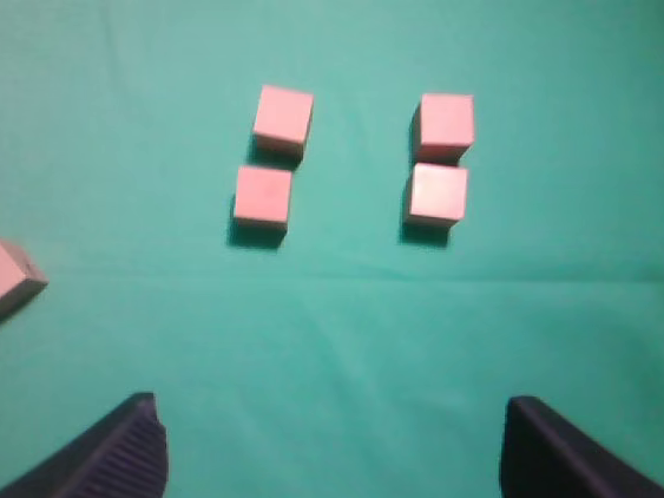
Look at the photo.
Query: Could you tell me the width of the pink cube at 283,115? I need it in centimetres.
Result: 3.1 centimetres
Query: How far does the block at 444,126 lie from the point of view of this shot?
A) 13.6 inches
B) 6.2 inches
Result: A
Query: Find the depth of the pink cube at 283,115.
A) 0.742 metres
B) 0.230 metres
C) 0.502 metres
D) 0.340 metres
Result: D
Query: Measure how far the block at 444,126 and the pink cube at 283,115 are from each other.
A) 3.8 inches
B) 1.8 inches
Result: A
